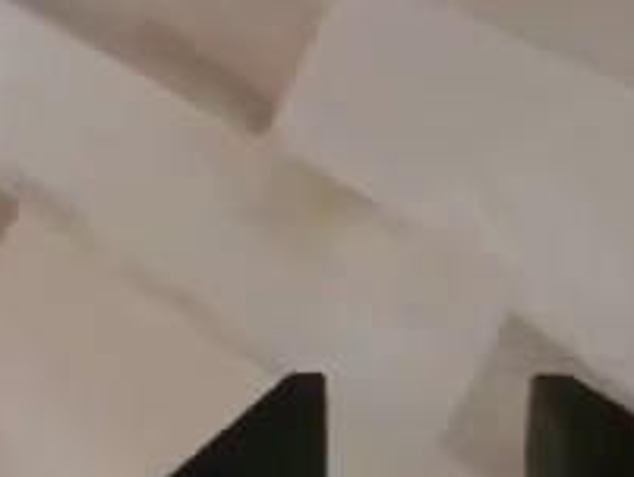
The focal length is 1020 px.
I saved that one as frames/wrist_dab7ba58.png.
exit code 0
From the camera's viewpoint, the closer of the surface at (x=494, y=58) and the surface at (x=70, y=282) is the surface at (x=494, y=58).
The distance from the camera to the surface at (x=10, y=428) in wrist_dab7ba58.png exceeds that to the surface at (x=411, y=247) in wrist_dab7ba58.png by 0.041 m.
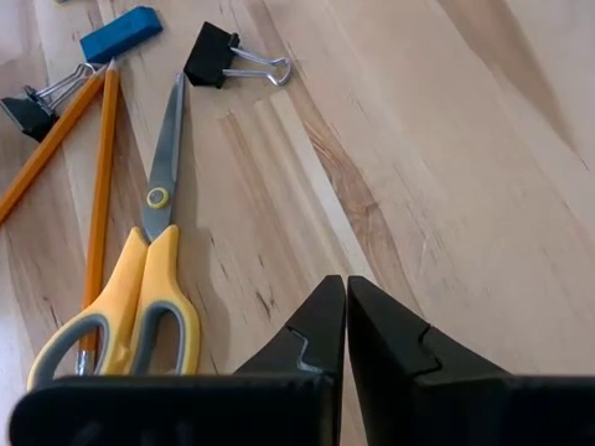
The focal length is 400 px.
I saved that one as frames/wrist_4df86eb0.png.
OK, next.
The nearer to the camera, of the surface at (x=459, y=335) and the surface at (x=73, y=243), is the surface at (x=459, y=335).
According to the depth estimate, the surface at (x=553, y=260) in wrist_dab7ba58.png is 0.191 m from the camera.
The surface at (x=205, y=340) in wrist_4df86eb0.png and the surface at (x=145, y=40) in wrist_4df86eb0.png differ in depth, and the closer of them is the surface at (x=205, y=340) in wrist_4df86eb0.png.
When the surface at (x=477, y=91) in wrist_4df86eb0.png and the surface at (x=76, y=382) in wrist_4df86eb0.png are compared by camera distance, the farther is the surface at (x=477, y=91) in wrist_4df86eb0.png.
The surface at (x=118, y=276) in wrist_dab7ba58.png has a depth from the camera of 0.237 m.
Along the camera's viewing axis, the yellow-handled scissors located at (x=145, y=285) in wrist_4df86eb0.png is 0.186 m out.
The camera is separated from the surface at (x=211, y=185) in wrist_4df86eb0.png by 0.202 m.
